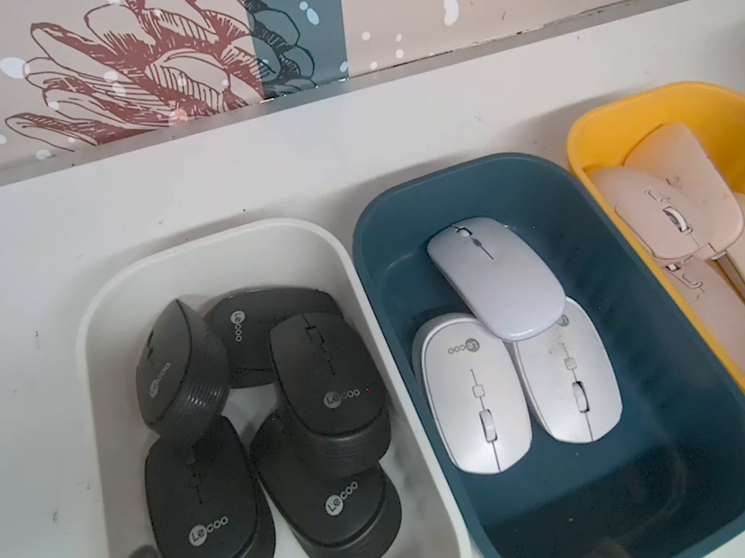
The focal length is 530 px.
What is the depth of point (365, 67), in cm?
55.1
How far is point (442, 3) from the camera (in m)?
0.53
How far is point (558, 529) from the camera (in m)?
0.31
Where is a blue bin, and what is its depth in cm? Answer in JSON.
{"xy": [663, 487], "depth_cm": 31.9}
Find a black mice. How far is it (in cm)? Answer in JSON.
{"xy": [331, 392], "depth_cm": 29.0}
